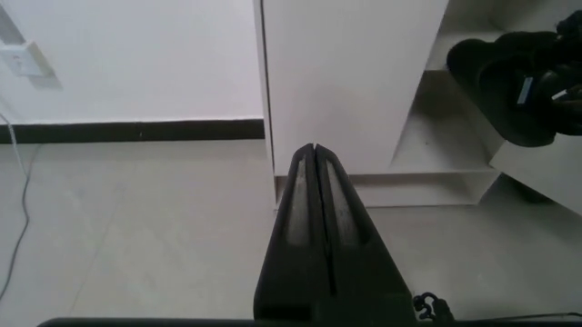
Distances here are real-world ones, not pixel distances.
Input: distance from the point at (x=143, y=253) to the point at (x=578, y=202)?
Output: 73.7 cm
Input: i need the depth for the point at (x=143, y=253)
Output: 56.7 cm
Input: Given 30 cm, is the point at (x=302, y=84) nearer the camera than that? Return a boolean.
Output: False
